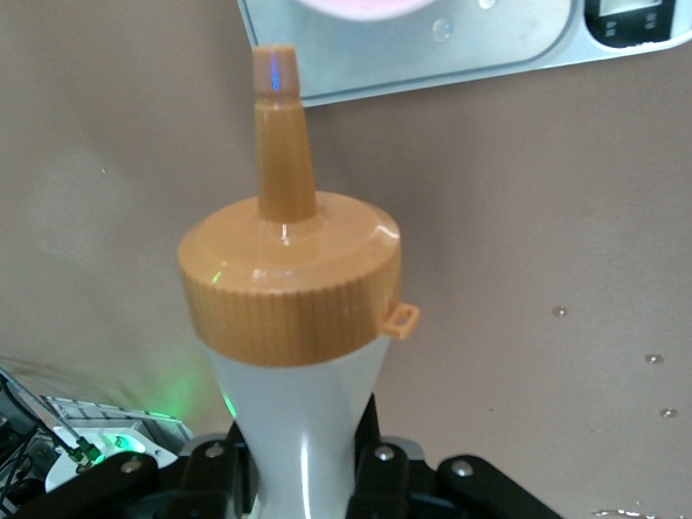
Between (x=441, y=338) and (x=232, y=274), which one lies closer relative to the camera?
(x=232, y=274)

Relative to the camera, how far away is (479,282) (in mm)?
305

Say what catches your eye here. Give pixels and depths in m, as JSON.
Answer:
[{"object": "sauce", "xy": [295, 323], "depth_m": 0.091}]

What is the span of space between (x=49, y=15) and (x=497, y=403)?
1.376 feet

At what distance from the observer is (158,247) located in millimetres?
371

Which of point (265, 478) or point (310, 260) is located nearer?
point (310, 260)

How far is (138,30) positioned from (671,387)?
41.8cm

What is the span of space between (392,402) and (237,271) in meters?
0.340

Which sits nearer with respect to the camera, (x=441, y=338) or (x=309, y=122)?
(x=309, y=122)

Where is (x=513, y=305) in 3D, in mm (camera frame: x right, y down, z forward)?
(114, 31, 308)

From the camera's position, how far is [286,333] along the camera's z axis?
9.2 centimetres

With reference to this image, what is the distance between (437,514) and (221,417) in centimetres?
43.9

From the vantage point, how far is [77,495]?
9.9 centimetres

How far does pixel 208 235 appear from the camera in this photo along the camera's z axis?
0.336 ft

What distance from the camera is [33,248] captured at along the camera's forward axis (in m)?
0.418

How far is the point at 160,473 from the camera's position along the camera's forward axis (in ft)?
0.377

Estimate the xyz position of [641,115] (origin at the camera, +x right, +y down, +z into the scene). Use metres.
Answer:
(0.147, -0.072, 0.223)

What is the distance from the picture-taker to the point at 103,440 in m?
0.556
